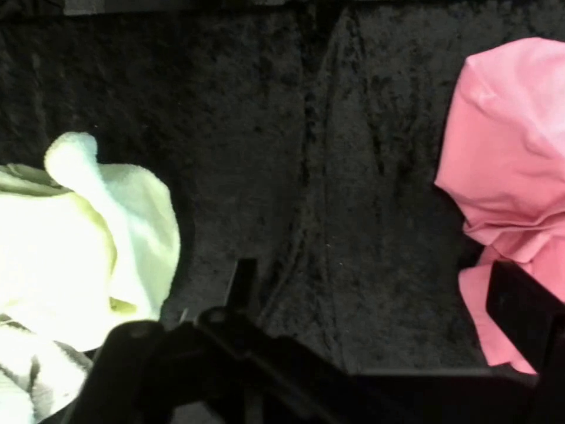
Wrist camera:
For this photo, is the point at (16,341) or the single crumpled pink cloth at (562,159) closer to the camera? The single crumpled pink cloth at (562,159)
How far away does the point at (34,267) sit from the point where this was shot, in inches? About 10.3 inches
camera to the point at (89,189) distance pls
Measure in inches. About 10.1 inches
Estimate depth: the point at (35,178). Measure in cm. About 29.8 centimetres
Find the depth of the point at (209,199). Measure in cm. About 34.6 centimetres
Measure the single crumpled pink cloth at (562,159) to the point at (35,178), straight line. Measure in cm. About 34.6 centimetres
